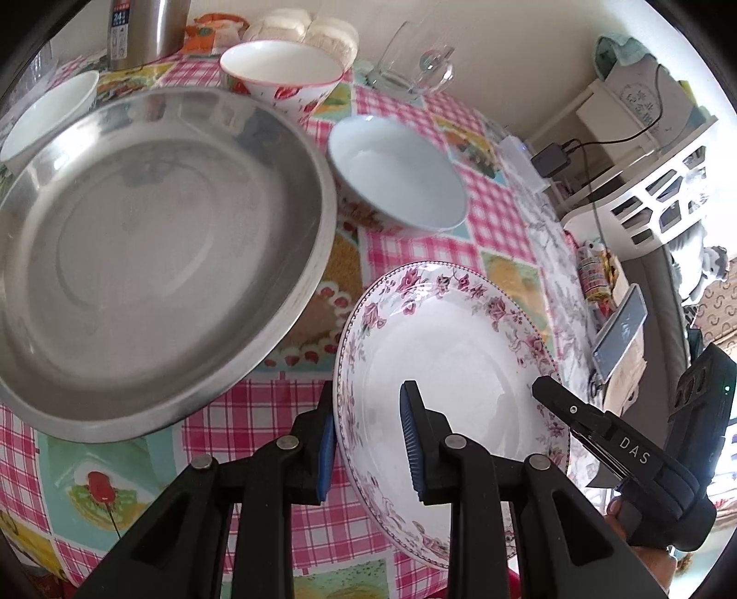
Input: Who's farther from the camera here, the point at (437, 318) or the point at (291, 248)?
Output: the point at (437, 318)
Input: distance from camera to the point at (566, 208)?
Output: 18 inches
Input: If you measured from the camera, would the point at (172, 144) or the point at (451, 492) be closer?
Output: the point at (451, 492)
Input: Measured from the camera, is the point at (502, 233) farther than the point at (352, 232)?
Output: yep
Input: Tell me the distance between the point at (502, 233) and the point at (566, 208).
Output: 13 inches
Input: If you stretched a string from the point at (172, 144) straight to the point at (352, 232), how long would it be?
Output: 6 inches
